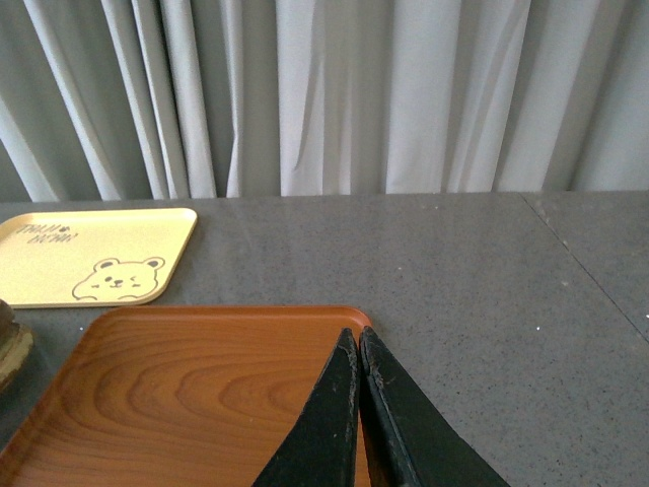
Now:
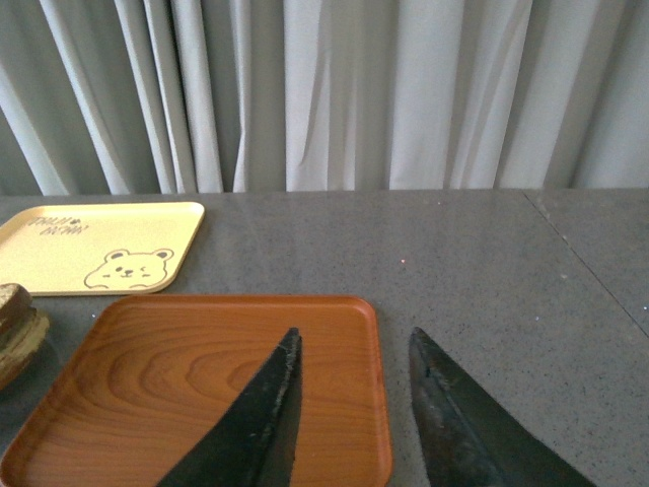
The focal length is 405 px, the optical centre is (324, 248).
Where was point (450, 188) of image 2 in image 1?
[448, 191]
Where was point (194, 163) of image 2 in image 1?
[186, 168]
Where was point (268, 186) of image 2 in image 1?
[262, 190]
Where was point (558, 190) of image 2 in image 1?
[557, 193]
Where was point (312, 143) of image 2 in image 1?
[307, 147]
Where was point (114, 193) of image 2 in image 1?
[104, 199]
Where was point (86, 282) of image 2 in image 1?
[74, 293]
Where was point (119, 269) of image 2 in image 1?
[108, 279]
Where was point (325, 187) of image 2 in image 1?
[320, 191]
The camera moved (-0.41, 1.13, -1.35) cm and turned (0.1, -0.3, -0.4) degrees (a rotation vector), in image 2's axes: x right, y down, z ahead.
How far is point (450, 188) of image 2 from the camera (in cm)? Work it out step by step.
Match in image 1: (448, 191)
Lens distortion: small
With the camera's turn undone = (448, 191) rotated by (-0.1, 0.3, 0.4) degrees = (451, 193)
Parallax in y = 193 − 188 = 5 px, too small to triangulate
Estimated depth ≈ 71.4 cm
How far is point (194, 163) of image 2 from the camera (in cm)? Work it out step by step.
Match in image 1: (186, 168)
Lens distortion: small
With the camera's turn undone = (186, 168) rotated by (-0.1, 0.3, 0.4) degrees = (189, 168)
Parallax in x = 189 − 194 = -5 px, too small to triangulate
Estimated depth ≈ 70.3 cm
